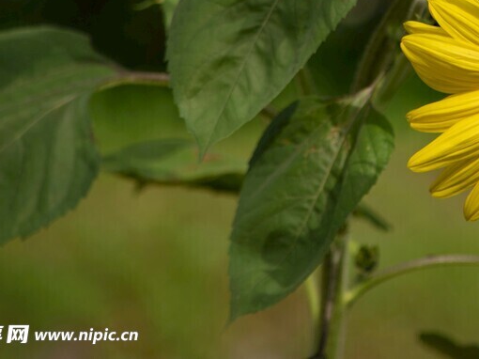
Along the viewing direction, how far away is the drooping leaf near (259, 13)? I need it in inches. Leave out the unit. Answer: 21.7
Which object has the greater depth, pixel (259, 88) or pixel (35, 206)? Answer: pixel (35, 206)
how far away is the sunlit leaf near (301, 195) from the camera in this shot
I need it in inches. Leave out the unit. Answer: 21.7
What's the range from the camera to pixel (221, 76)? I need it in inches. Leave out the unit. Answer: 21.3
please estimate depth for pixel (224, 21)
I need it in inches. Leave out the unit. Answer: 21.5
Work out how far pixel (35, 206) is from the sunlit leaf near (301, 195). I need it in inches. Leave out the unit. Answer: 5.2
